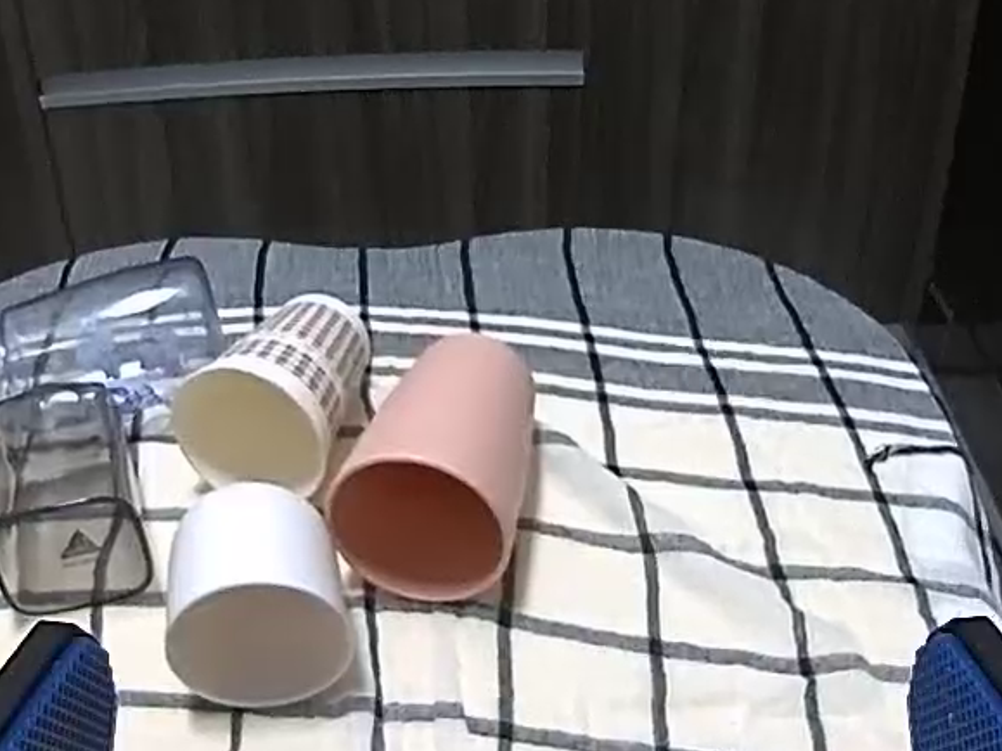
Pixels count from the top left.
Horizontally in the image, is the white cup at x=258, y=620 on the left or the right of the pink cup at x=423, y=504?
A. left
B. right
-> A
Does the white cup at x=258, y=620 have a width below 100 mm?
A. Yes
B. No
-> A
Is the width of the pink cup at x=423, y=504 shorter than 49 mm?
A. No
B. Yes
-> A
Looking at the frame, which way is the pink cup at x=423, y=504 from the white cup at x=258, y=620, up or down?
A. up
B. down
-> A
